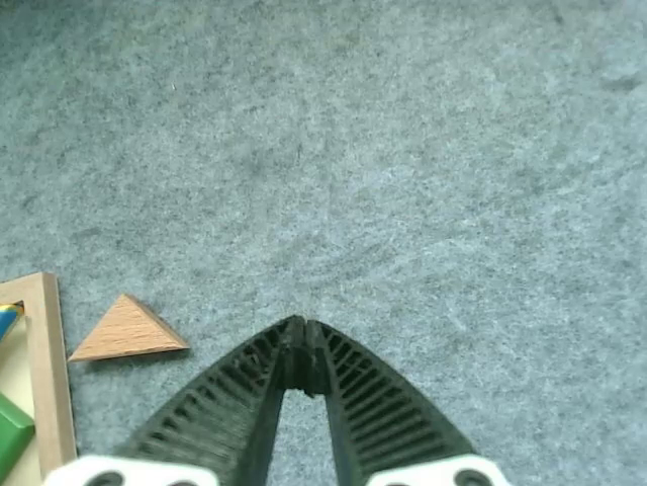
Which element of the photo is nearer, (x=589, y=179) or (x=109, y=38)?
(x=589, y=179)

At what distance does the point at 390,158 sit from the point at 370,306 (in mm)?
63

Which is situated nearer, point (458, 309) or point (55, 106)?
point (458, 309)

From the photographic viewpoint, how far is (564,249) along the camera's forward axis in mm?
174

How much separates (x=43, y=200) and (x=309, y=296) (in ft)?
0.437

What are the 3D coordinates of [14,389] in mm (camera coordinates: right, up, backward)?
(-133, -60, -188)

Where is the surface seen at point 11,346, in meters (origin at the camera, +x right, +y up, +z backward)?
(-0.137, -0.044, -0.193)

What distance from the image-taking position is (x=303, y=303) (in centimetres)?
18.3

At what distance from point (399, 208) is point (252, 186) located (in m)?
0.064

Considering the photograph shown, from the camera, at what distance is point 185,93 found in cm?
21.4

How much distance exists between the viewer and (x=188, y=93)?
8.41 inches

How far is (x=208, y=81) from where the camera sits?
0.214 meters

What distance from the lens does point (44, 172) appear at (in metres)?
0.214

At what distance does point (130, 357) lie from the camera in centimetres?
18.7

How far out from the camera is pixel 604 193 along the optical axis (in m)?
0.177

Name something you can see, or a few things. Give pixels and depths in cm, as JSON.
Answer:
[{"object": "grey table", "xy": [404, 153], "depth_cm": 19.2}]

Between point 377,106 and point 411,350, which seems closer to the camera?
point 411,350

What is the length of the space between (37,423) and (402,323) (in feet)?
0.482
